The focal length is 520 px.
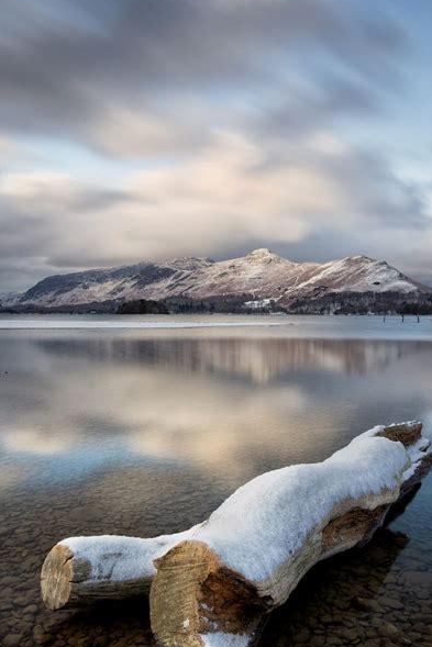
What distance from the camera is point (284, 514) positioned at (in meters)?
6.50

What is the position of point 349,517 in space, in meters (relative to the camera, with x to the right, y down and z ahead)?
(2.02, 2.95, 7.69)

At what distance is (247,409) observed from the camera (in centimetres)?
1869

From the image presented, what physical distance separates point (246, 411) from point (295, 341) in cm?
4369

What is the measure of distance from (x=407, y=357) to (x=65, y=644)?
125 feet

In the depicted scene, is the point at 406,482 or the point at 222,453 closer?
the point at 406,482

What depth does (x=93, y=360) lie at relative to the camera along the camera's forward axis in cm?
3714

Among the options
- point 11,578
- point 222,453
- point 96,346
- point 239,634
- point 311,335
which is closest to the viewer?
point 239,634

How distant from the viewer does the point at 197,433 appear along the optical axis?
15008 mm

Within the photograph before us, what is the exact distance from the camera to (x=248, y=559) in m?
5.63

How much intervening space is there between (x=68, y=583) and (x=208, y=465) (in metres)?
6.16

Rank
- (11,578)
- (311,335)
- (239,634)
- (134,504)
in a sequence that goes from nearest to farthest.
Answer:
(239,634)
(11,578)
(134,504)
(311,335)

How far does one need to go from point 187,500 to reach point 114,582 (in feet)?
11.7

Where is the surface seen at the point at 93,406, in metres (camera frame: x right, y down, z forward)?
(-4.56, 3.15, 19.30)

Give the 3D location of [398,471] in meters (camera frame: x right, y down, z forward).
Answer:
(3.24, 2.64, 9.02)

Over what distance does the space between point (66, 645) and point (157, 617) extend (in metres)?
1.13

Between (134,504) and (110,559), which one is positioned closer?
(110,559)

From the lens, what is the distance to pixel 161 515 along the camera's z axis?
9052mm

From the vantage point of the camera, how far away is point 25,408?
1920 cm

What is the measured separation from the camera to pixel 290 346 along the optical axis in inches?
2032

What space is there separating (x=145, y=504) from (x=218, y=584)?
4.40 metres

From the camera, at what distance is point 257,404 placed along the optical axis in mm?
19527
